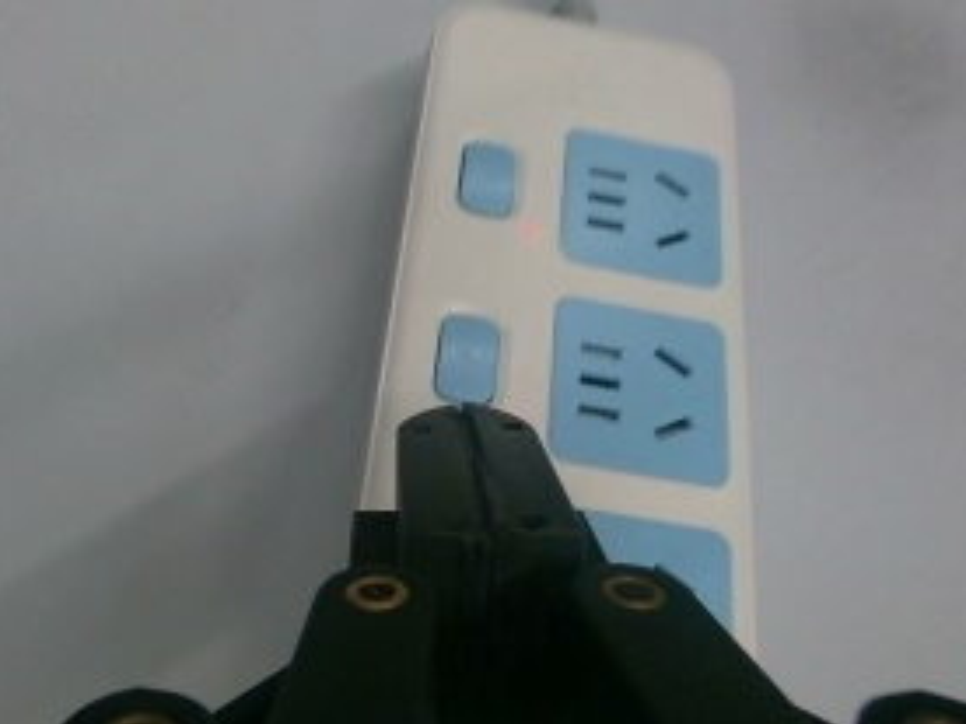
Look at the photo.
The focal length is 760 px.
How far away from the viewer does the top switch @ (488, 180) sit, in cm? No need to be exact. 15 centimetres
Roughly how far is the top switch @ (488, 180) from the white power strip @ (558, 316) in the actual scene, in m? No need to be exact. 0.03 metres
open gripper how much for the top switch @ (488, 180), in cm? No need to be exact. 1 centimetre
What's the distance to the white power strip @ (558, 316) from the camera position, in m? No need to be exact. 0.15 metres
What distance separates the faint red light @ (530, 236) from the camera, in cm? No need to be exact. 15 centimetres
